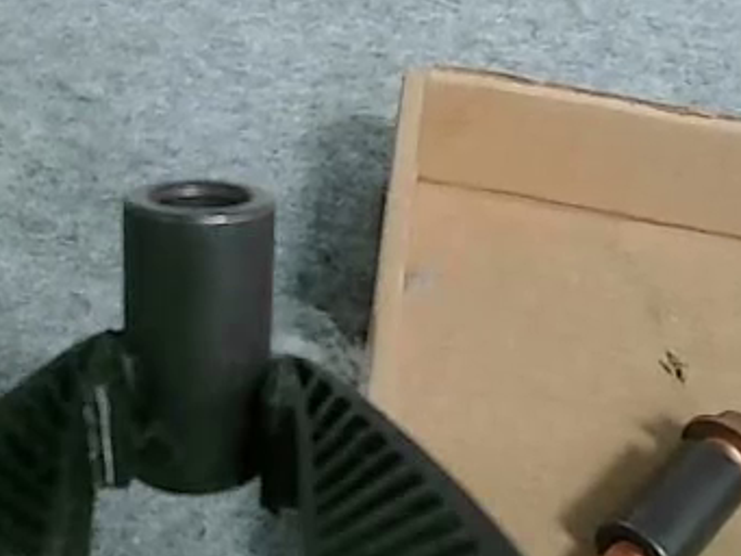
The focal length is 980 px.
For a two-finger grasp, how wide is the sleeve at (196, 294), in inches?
about 0.7 inches
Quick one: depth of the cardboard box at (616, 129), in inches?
about 11.3 inches
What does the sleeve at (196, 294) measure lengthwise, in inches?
about 1.6 inches
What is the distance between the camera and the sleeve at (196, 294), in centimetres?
about 11.8 centimetres
